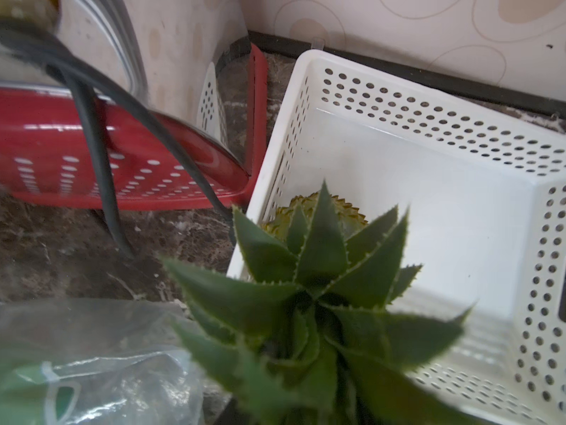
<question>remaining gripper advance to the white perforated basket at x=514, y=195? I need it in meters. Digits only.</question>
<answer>0.221</answer>
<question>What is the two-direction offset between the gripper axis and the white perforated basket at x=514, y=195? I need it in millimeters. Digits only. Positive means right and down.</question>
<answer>[252, 32]</answer>
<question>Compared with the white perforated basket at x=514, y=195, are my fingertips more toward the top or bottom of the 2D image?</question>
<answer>bottom</answer>
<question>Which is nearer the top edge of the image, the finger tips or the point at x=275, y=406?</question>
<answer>the finger tips</answer>
